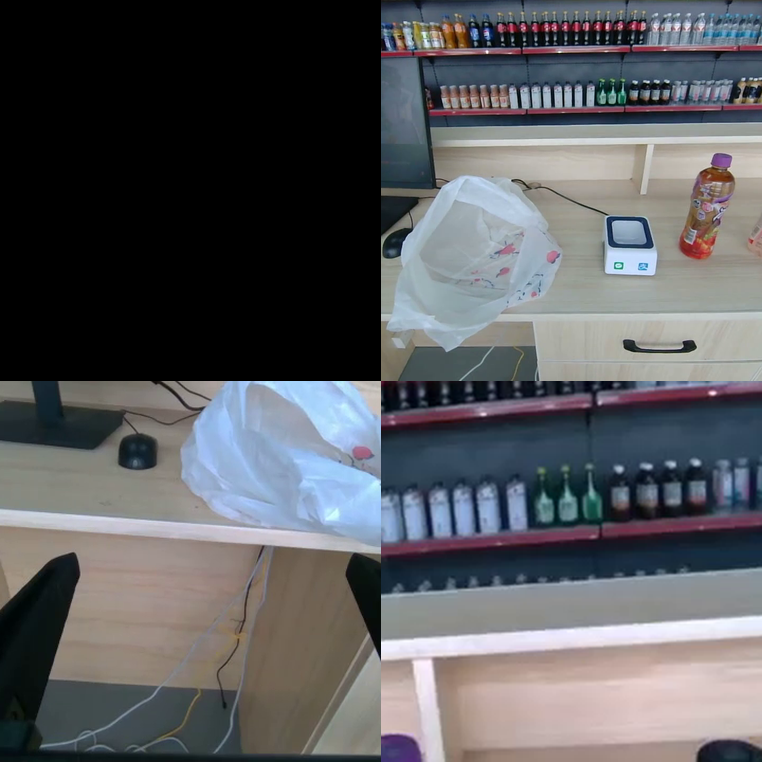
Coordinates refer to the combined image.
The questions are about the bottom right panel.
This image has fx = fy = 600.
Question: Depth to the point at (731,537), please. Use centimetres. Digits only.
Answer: 193.3

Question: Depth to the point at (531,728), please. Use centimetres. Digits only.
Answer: 55.7

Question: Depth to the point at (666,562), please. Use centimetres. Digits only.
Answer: 196.5

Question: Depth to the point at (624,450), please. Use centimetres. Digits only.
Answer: 198.2

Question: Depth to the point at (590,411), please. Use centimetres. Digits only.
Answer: 193.2

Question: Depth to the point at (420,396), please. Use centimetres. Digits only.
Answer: 178.4

